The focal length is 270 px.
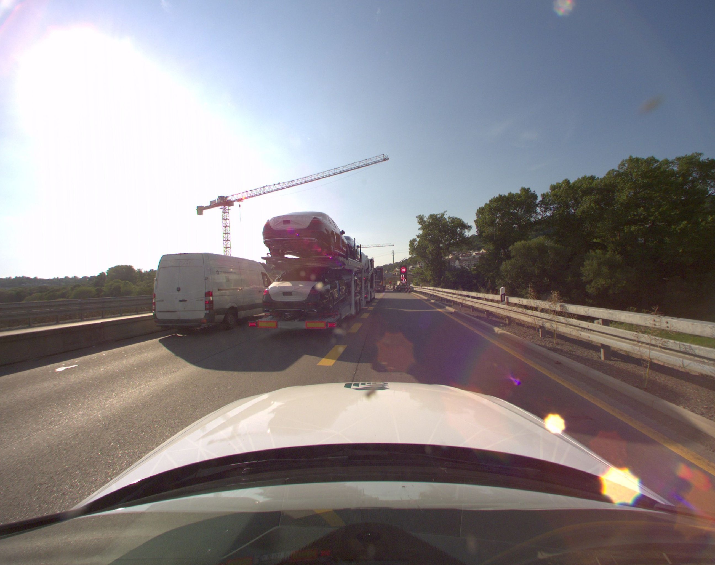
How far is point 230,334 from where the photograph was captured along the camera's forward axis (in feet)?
26.8

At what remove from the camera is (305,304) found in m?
6.93

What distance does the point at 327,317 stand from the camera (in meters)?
7.62

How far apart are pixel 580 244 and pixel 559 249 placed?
6.63m

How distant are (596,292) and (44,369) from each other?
2614 inches

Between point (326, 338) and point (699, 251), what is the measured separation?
7440cm

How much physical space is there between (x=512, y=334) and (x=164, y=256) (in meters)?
9.86

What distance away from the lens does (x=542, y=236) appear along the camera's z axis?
5618 centimetres

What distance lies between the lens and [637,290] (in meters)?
48.6

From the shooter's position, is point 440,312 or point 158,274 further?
point 440,312

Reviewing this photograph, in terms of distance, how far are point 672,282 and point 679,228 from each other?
9585 mm

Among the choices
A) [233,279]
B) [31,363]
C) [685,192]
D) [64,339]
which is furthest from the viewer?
[685,192]

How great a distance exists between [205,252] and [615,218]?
71685mm

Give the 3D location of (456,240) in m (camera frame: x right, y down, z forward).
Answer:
(27.57, -11.56, 78.22)

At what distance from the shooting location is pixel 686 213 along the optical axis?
47.3 metres

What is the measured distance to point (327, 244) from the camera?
767cm

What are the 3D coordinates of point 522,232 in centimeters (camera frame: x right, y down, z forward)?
(3883, -1158, 6481)

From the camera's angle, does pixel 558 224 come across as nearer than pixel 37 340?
No

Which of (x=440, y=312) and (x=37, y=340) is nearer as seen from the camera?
(x=37, y=340)

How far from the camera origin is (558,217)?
194 ft

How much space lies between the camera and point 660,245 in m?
50.3

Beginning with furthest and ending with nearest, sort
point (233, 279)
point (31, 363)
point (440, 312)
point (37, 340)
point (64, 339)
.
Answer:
point (440, 312) → point (233, 279) → point (64, 339) → point (37, 340) → point (31, 363)

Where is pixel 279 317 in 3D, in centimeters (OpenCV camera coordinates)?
(-251, 109, 804)
